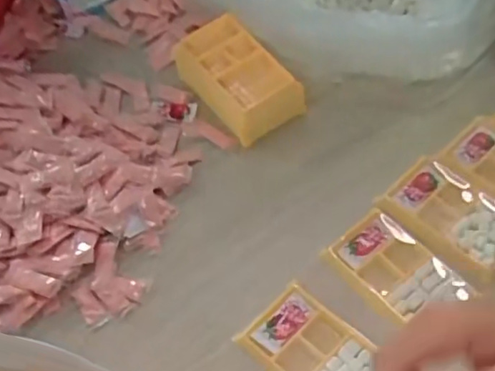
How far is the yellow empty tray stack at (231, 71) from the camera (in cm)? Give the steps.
Endpoints: (195, 31), (281, 125)
Physical size ≈ 13.9 cm
Size in pixels = √((281 − 195)² + (125 − 31)²) = 127 px
Focal length ≈ 570 px
Distance from the camera = focal length × physical size / size in pixels = 570 × 13.9 / 127 = 62.4 cm
